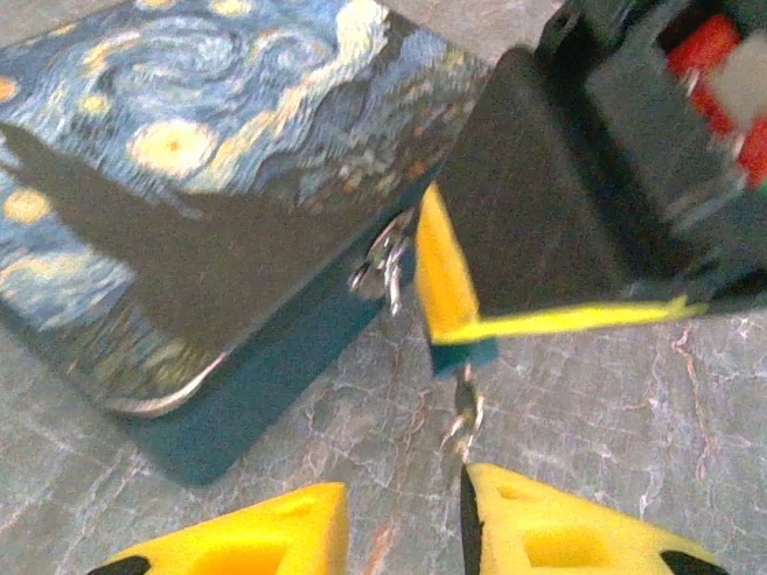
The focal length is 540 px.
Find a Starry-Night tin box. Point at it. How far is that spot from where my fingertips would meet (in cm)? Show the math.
Where the fingertips would meet: at (403, 493), depth ≈ 9.4 cm
Starry-Night tin box: at (192, 156), depth ≈ 15.4 cm
Ahead = object depth - fingertip depth = 15.4 - 9.4 = 6.0 cm
Right of the fingertips ≈ -6.0 cm
Down from the fingertips ≈ -7.5 cm
Distance = √(ahead² + right² + down²) = √(6.0² + (-6.0)² + (-7.5)²) = 11.3 cm
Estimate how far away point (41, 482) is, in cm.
16.9
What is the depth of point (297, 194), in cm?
15.3
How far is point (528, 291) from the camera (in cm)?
10.2
